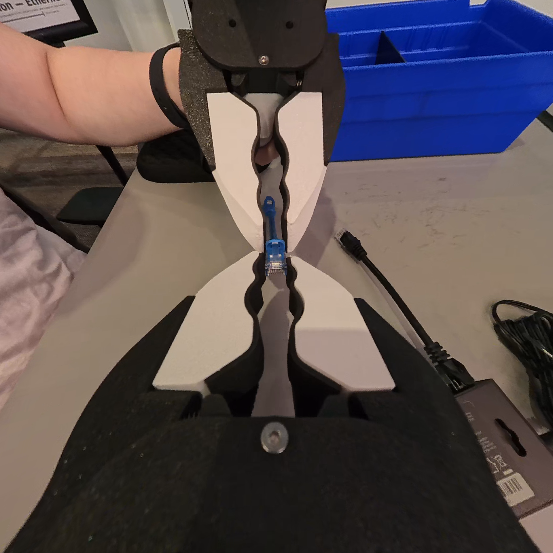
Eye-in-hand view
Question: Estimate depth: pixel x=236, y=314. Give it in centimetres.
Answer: Around 8.5 cm

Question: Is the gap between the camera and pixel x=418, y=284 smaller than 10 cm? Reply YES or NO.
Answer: NO

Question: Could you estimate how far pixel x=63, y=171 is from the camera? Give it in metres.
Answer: Around 1.594 m

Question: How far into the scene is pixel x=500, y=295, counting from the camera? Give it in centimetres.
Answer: Around 19.9 cm

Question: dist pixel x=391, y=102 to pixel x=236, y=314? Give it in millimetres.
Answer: Around 285 mm

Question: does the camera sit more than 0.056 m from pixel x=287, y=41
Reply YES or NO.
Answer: YES

